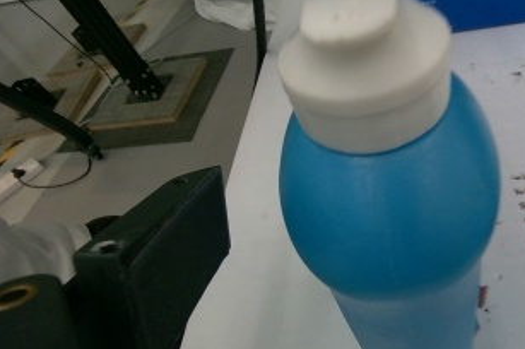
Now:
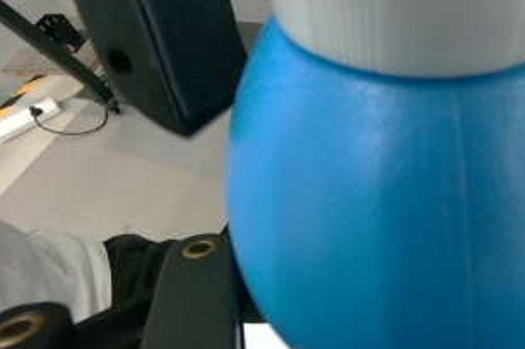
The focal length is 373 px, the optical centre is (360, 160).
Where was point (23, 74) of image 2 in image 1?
[1, 143]
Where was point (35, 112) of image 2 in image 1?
[18, 173]
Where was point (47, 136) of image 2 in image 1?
[33, 193]
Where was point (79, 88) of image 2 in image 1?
[60, 143]
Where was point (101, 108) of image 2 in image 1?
[84, 156]
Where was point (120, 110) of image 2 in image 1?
[103, 155]
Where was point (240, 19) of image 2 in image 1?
[206, 49]
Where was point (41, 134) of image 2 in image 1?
[28, 192]
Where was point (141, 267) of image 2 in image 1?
hidden
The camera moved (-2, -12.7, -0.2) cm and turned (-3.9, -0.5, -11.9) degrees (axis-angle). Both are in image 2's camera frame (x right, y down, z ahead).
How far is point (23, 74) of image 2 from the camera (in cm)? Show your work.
Match in image 1: (1, 143)
Lens distortion: small
Corrected for the turn = (1, 143) rotated by (3.9, 0.5, 11.9) degrees = (17, 44)
Disparity in y = 44 - 74 = -30 px
Pixels from centre = 44 - 160 = -116 px
Depth = (focal length * move down - pixels from centre * move ahead) / disparity = (373 * (-12.7) - (-116) * (-0.2)) / (-30) = (-4737.1 - 23.2) / (-30) = -4760.3 / (-30) = 158.7 cm
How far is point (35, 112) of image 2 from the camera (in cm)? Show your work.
Match in image 1: (18, 173)
Lens distortion: small
Corrected for the turn = (18, 173) rotated by (3.9, 0.5, 11.9) degrees = (29, 77)
Disparity in y = 77 - 112 = -35 px
Pixels from centre = 77 - 160 = -83 px
Depth = (focal length * move down - pixels from centre * move ahead) / disparity = (373 * (-12.7) - (-83) * (-0.2)) / (-35) = (-4737.1 - 16.6) / (-35) = -4753.7 / (-35) = 135.8 cm
